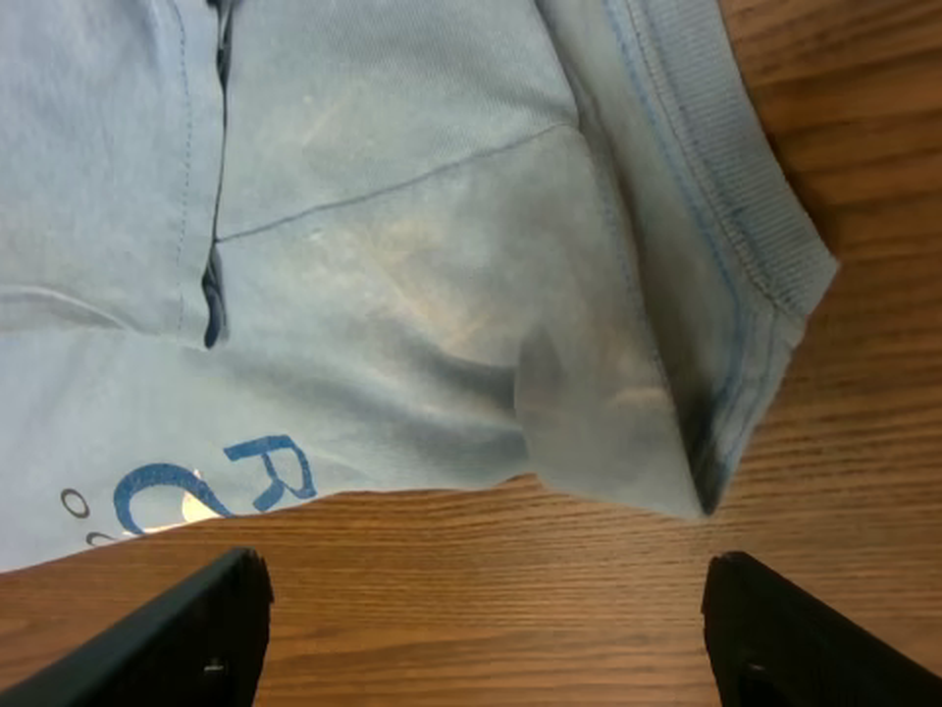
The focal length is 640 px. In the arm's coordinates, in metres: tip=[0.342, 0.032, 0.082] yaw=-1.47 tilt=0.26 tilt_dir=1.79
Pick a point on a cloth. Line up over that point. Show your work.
Cloth: pixel (393, 246)
Going straight down, the gripper lands at: (563, 358)
Offset right in the image ≈ -0.048 m
Offset up in the image ≈ 0.023 m
Image right, in the arm's axes = (cos(yaw), sin(yaw)) = (cos(-1.47), sin(-1.47)) = (0.101, -0.995)
Image up, in the arm's axes = (-sin(yaw), cos(yaw)) = (0.995, 0.101)
Move = offset right * image right + offset up * image up = -0.048 * (0.101, -0.995) + 0.023 * (0.995, 0.101) = (0.018, 0.050) m
Goal = tip + move = (0.342, 0.032) + (0.018, 0.050) = (0.360, 0.082) m
Length of the move = sqrt(0.018^2 + 0.050^2) = 0.053 m
Lined up before moving (within 0.02 m)? 0.053 >= 0.02, so no
